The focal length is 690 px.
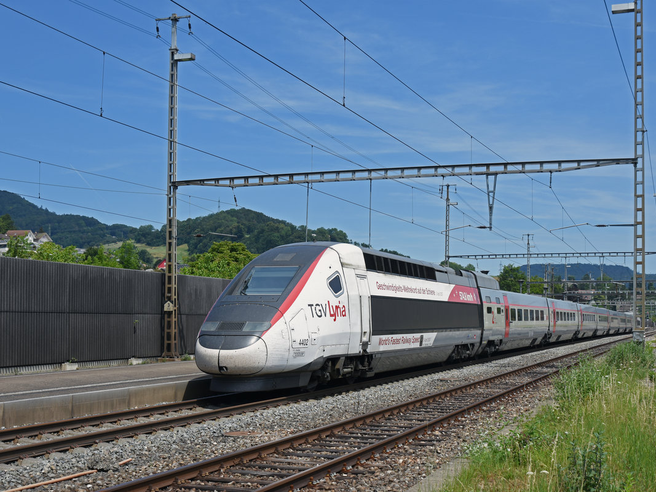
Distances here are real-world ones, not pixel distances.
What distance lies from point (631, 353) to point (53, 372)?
1687 cm

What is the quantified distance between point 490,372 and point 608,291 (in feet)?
160

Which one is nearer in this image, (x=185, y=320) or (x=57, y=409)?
(x=57, y=409)

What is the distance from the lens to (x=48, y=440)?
9466 mm

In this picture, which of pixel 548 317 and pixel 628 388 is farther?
pixel 548 317

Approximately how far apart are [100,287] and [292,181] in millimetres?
8101

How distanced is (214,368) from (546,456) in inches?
294

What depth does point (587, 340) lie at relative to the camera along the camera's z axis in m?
56.9

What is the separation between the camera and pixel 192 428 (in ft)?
36.7

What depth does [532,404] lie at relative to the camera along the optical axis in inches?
578

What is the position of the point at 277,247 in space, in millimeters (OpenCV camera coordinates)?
(-1230, 39, 16762)

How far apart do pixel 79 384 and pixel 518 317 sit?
72.2 ft

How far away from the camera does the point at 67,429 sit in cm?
1069

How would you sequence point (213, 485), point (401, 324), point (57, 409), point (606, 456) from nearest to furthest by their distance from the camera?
point (606, 456) → point (213, 485) → point (57, 409) → point (401, 324)

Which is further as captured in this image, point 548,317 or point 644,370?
point 548,317

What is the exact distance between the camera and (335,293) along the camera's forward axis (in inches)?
616

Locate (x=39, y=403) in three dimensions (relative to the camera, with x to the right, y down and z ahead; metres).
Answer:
(-4.84, 2.65, 11.55)

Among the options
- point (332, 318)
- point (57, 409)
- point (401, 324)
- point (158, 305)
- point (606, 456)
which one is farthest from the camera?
point (158, 305)

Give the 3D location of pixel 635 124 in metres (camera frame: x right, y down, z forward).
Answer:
(9.81, -3.87, 21.80)

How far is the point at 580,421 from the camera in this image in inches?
391

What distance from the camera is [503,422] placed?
12.2 metres

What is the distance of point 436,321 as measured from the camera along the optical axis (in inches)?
862

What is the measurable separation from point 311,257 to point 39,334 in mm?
9551
